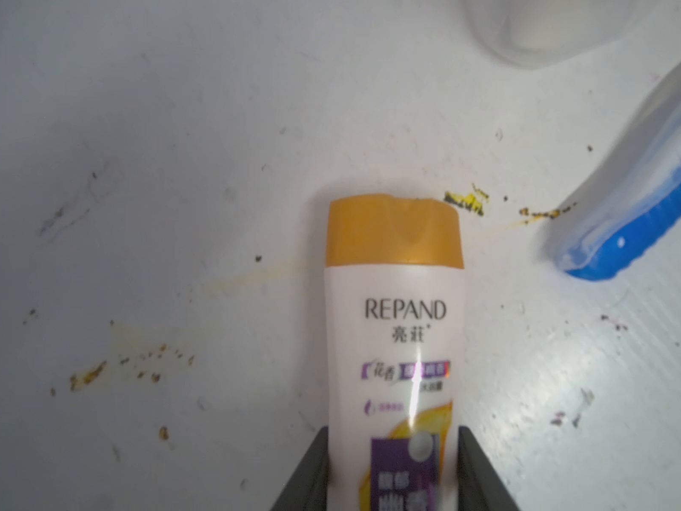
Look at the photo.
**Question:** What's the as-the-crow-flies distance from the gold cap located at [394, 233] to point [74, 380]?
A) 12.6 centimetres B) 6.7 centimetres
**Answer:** A)

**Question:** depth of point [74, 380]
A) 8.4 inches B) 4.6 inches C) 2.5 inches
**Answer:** B)

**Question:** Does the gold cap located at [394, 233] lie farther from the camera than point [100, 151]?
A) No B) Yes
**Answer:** A)

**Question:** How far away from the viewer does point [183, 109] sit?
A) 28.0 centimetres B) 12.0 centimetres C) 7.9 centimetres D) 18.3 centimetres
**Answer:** B)

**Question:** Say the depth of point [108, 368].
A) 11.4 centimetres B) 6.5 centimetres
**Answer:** A)

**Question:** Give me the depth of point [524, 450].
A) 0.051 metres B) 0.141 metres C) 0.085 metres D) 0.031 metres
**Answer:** C)

